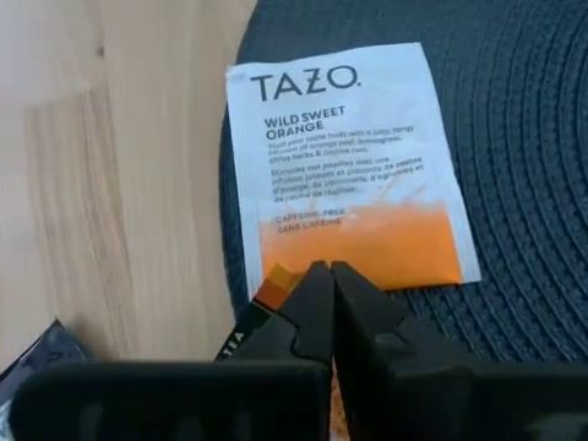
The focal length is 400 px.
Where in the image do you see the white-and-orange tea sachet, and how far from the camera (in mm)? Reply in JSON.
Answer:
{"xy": [348, 164], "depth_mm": 124}

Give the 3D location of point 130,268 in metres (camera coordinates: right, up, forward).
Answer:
(-0.053, -0.016, 0.128)

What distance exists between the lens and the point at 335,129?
127mm

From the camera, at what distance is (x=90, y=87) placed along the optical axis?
14.9 cm

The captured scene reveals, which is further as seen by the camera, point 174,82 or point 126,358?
point 174,82

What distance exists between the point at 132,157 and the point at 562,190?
0.139 metres

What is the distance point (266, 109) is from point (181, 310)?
70 millimetres

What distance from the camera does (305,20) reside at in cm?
14.2

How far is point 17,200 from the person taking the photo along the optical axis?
140mm

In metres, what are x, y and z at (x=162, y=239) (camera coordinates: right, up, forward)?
(-0.043, -0.006, 0.130)

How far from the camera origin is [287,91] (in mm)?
133

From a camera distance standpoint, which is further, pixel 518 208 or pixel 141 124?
pixel 141 124

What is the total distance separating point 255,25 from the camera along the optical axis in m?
0.144

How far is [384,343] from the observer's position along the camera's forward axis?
6.5 centimetres

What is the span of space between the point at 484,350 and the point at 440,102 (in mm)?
77

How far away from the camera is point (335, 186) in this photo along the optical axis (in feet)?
0.402
